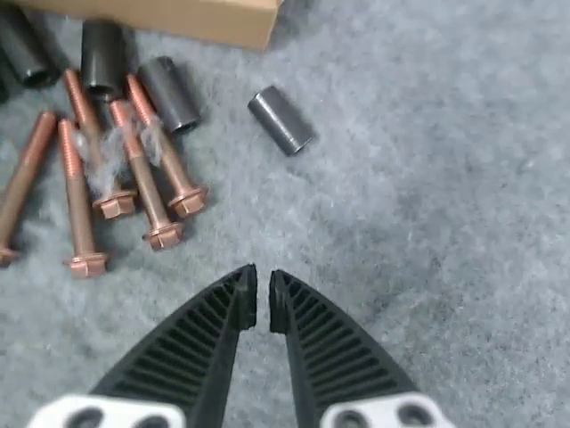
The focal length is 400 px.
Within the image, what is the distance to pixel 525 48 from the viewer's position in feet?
0.848

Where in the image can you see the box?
(179, 13)

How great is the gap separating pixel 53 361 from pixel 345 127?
0.186 metres

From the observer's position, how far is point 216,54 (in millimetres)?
217

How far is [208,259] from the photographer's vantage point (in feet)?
0.670

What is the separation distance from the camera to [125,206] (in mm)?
192

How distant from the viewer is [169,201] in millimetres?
196

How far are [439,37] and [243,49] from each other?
0.394 feet

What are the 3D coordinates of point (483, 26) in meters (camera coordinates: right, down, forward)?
(0.127, -0.115, 0.254)

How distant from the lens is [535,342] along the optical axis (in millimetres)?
233

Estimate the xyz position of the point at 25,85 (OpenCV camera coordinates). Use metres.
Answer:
(-0.125, -0.061, 0.198)

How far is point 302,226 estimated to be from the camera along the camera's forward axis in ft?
0.702

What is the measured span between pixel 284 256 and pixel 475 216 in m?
0.114

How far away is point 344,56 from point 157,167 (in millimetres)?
120

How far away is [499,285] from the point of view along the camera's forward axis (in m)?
0.230
